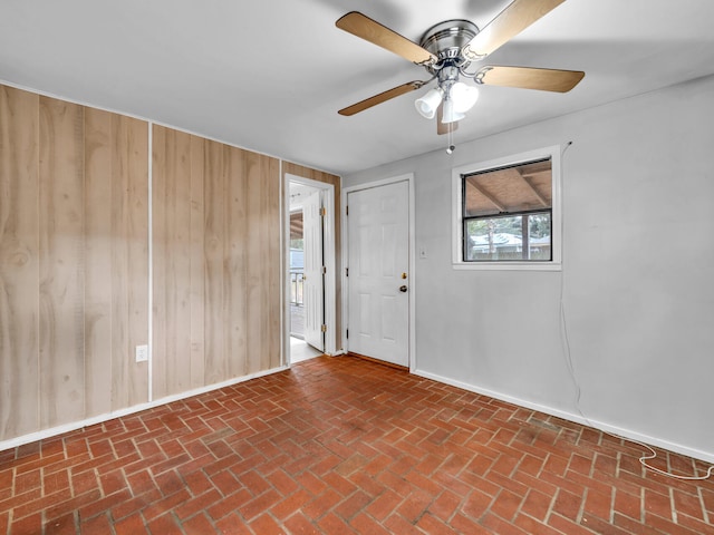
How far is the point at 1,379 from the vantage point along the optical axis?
82.7 inches

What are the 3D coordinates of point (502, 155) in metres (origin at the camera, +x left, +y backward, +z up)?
(-1.29, -2.86, 0.99)

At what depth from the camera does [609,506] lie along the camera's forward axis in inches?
64.6

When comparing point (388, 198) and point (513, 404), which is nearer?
point (513, 404)

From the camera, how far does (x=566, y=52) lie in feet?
5.81

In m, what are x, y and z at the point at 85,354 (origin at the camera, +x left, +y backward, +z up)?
(2.01, -2.38, -0.65)

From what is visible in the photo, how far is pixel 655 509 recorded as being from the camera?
162 centimetres

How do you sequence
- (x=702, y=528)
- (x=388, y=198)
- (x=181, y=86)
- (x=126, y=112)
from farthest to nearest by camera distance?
(x=388, y=198) > (x=126, y=112) > (x=181, y=86) > (x=702, y=528)

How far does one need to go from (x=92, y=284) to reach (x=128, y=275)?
24 cm

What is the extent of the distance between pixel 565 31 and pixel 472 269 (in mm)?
1878

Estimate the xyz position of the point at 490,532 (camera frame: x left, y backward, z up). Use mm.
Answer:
(-613, -1483, -1219)

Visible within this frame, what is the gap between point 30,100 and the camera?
2.17 meters

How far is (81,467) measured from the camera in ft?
6.33

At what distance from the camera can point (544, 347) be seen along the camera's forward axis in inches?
104

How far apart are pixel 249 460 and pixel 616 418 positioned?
2563 mm

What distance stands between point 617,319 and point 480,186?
1545 millimetres

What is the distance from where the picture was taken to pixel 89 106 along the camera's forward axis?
239cm

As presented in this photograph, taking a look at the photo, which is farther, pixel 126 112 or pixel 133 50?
pixel 126 112

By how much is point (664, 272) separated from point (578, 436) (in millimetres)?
1268

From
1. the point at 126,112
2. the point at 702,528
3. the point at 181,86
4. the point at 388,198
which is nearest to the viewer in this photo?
the point at 702,528

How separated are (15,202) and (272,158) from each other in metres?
2.08

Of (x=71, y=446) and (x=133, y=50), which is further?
(x=71, y=446)

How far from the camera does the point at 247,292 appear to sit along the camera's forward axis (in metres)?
3.34
